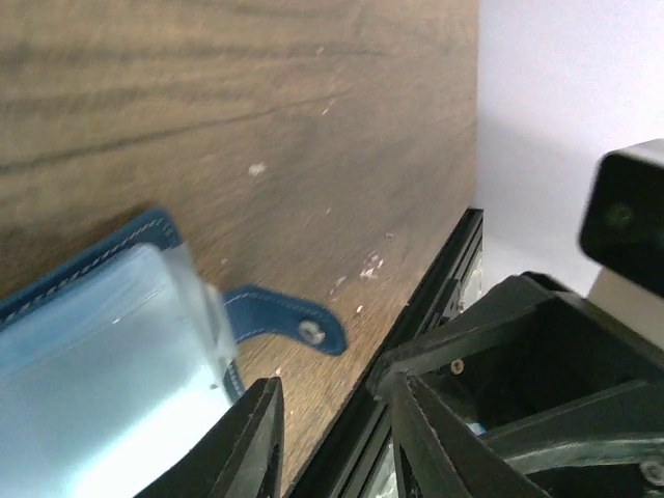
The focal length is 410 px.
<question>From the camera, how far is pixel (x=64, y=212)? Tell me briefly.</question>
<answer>Maybe 98 mm.</answer>
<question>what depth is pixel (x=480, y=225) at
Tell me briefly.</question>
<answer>Close to 648 mm.</answer>
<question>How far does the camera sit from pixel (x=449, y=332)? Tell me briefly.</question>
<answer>Roughly 139 mm from the viewpoint.</answer>
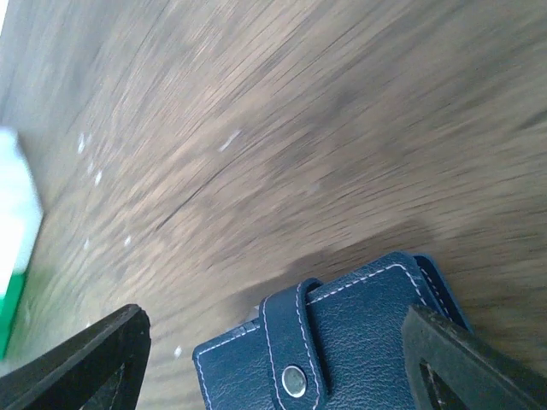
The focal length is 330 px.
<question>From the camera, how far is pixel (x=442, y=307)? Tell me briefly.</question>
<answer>Maybe 94 mm.</answer>
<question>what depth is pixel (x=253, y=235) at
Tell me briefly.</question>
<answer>Close to 155 mm.</answer>
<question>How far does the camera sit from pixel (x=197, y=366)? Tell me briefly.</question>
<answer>Roughly 140 mm from the viewpoint.</answer>
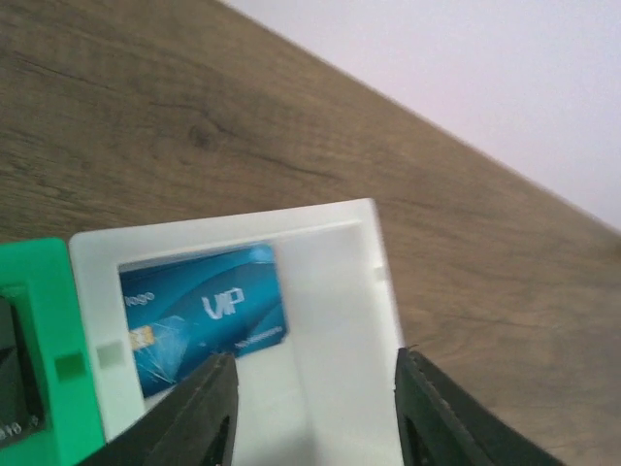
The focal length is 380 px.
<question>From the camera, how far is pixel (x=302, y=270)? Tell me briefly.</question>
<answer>Maybe 206 mm.</answer>
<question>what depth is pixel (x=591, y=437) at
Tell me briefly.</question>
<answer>Close to 449 mm.</answer>
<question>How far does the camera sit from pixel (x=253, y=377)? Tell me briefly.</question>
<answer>Roughly 208 mm from the viewpoint.</answer>
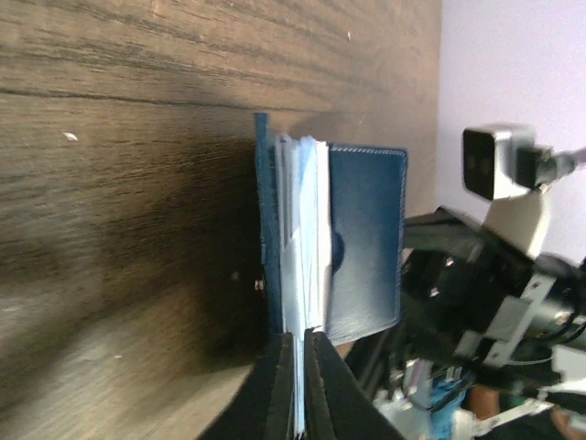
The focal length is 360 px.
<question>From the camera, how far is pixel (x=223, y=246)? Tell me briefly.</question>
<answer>Maybe 135 mm.</answer>
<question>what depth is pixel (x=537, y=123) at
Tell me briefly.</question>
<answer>Close to 591 mm.</answer>
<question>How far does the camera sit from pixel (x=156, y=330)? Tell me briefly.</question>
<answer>Roughly 109 mm from the viewpoint.</answer>
